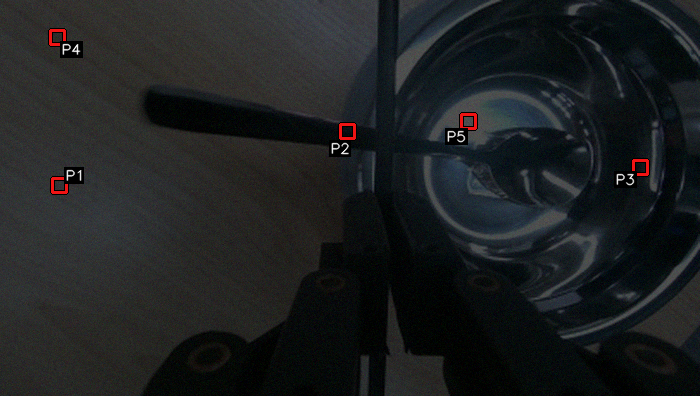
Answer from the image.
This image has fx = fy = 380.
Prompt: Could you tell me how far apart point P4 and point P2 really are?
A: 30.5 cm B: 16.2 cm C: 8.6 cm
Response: B

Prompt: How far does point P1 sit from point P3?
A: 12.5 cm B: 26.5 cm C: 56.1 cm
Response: B

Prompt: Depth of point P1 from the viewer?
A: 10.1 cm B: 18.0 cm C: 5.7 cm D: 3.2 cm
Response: B

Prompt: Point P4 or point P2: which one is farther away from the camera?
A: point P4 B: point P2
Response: A

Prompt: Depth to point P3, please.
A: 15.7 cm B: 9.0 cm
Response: A

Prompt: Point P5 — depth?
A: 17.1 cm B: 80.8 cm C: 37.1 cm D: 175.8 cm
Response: A

